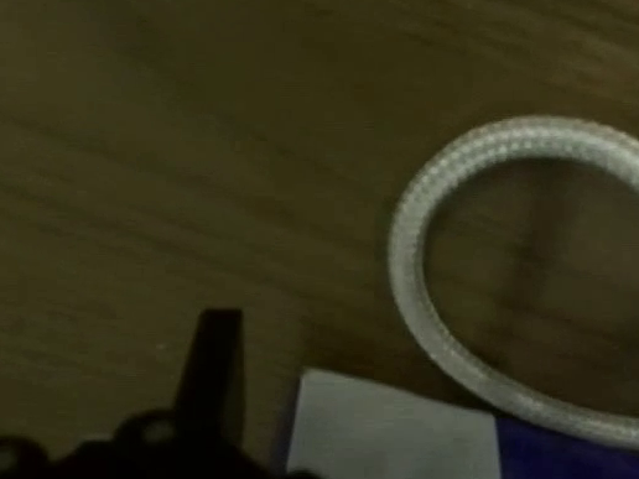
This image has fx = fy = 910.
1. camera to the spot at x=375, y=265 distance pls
7.1 inches
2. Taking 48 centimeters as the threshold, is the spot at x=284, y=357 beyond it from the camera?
No
